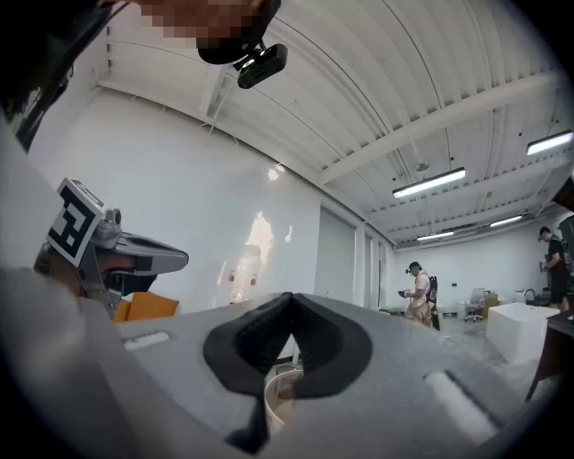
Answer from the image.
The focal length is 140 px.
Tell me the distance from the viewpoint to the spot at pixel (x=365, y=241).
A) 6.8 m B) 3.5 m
B
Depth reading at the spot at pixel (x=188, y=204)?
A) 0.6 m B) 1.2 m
B
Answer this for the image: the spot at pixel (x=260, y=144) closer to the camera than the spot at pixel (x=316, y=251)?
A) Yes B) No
A
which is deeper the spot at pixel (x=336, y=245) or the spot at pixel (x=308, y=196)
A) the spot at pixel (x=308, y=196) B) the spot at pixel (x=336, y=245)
B
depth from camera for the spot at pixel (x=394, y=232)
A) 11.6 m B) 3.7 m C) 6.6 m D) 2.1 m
B
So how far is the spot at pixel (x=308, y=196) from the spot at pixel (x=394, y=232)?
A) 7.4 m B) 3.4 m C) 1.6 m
B
